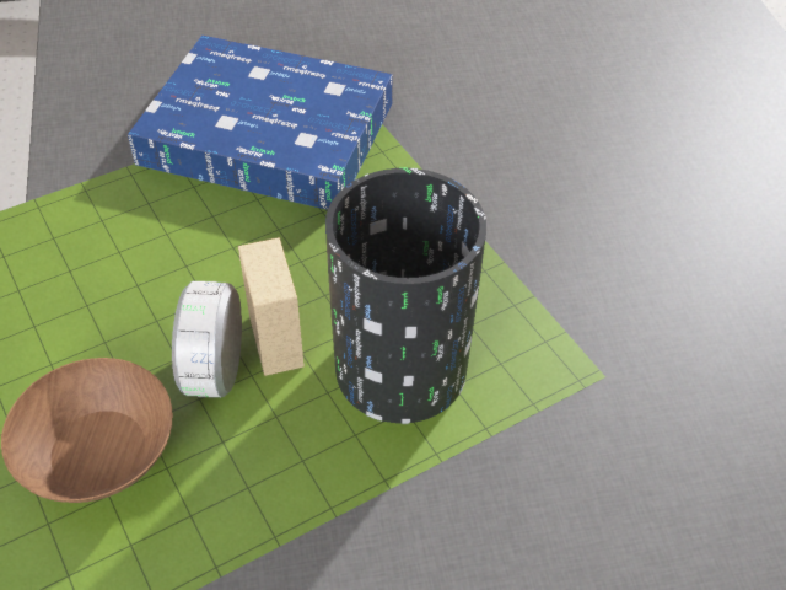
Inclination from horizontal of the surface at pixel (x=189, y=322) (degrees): 22 degrees
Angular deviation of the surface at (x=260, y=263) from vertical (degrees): 90 degrees
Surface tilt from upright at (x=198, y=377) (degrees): 11 degrees
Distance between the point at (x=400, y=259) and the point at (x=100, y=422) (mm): 256 mm
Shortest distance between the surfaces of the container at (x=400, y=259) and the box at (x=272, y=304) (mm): 24 mm
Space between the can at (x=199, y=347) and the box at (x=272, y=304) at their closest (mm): 6 mm
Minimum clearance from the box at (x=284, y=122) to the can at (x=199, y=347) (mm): 150 mm
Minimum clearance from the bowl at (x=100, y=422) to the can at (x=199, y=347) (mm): 8 mm
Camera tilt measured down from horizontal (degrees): 50 degrees
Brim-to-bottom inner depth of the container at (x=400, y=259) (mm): 158 mm
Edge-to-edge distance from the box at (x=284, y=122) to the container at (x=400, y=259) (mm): 127 mm
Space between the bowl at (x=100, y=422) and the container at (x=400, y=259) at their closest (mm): 124 mm
